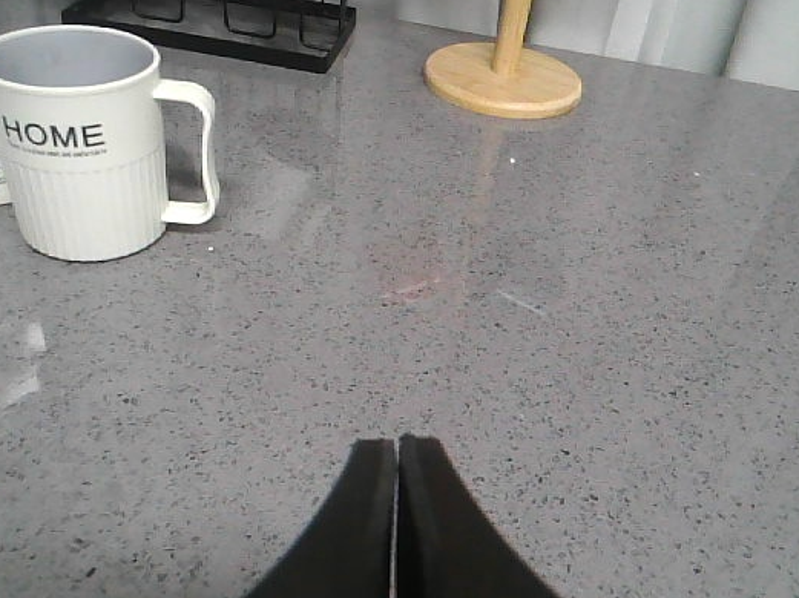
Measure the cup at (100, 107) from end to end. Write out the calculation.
Real size ≈ 12.2 cm
Opposite edges: (78, 26), (139, 248)
Size in the image = √((139 - 78)² + (248 - 26)²) = 230 px
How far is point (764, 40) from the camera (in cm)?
69.7
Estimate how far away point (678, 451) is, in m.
0.335
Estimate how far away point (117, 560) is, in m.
0.266
